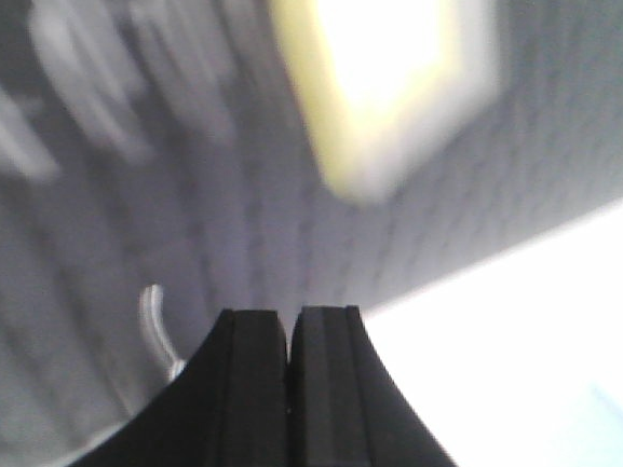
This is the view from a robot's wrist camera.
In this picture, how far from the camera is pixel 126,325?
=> 14.8 cm
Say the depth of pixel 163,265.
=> 13.8 cm
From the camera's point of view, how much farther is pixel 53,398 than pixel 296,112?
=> 3.5 cm
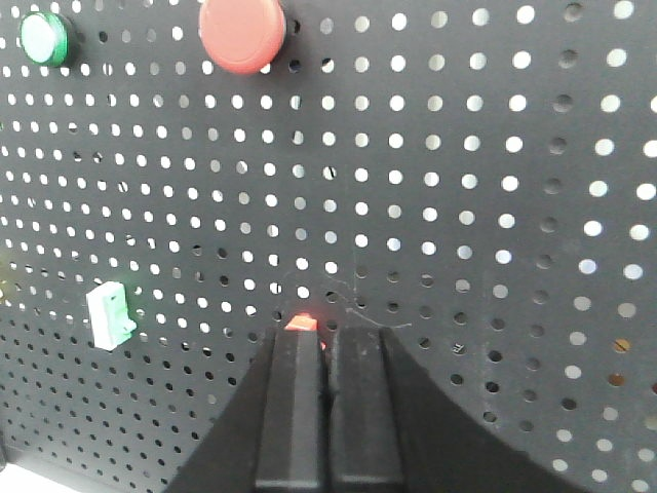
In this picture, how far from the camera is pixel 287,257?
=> 26.5 cm
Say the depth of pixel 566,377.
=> 22.4 cm
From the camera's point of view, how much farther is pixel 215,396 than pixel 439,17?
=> 11.0 cm
